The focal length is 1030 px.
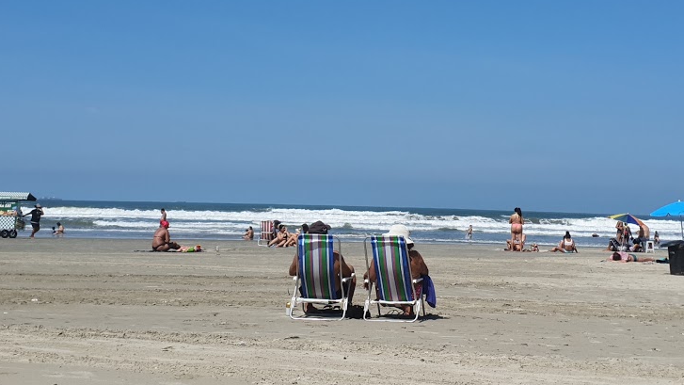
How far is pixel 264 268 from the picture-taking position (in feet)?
65.2

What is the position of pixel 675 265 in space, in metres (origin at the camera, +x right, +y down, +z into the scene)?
(6.59, 1.45, 20.28)

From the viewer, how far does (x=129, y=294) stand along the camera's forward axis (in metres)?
13.5

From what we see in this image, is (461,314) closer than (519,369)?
No

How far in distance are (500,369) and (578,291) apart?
26.9 feet

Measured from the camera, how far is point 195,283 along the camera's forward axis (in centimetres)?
1571

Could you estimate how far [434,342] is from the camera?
29.5 feet

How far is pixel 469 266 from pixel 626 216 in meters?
10.1

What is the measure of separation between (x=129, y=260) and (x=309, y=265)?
1198cm

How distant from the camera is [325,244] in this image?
10.7 metres

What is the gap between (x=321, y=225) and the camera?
24082 millimetres

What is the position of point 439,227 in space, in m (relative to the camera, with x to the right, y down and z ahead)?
(5.44, 1.91, 57.07)

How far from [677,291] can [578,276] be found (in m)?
3.79

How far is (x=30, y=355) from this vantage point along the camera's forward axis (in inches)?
300

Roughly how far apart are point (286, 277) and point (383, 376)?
10.3 meters

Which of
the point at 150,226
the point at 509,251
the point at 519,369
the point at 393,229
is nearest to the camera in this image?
the point at 519,369

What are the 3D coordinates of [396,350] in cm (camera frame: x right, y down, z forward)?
(44, 127, 839)

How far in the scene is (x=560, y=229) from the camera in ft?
204

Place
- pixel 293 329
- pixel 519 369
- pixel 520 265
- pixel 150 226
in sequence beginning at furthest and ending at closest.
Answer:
pixel 150 226 → pixel 520 265 → pixel 293 329 → pixel 519 369

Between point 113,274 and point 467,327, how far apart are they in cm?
893

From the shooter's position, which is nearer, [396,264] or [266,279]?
[396,264]

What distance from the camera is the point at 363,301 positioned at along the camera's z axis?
12227mm

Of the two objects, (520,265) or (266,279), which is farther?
(520,265)
